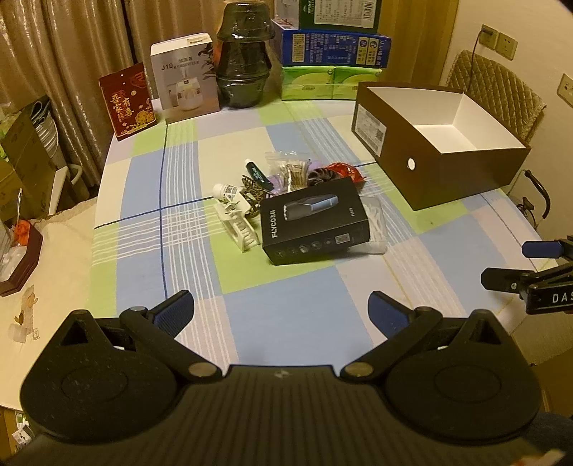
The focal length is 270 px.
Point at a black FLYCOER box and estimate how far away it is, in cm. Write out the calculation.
Location: (315, 224)
Opposite edges: (262, 238), (363, 208)
Size in pixels = sqrt((363 - 262)^2 + (238 - 208)^2) = 105 px
True size ≈ 11.9 cm
Depth = focal length * true size / size in pixels = 270 * 11.9 / 105 = 30.6 cm
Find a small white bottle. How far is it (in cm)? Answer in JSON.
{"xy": [225, 192], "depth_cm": 37.9}
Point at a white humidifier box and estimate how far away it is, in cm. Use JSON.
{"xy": [186, 77], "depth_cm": 46.5}
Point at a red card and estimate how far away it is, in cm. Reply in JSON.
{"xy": [127, 100], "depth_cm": 44.0}
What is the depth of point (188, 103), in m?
0.513
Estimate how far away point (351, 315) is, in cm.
28.5
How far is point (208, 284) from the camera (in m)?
0.308
